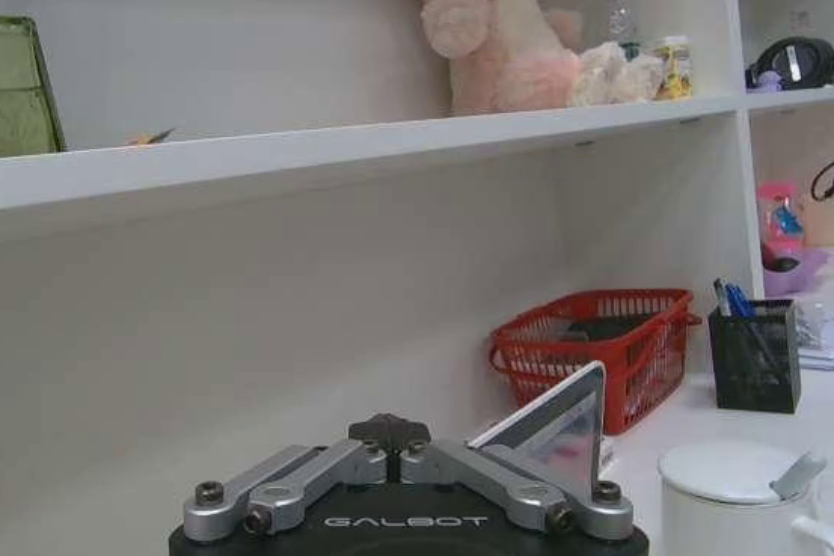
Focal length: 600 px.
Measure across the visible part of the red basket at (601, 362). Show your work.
True span ~ 24.1 cm
Edge pixels: (492, 362), (683, 362)
Span in pixels = 683 - 492 = 191 px
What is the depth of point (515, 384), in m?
0.734
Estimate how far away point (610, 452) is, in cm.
60.2
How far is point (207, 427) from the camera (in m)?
0.519
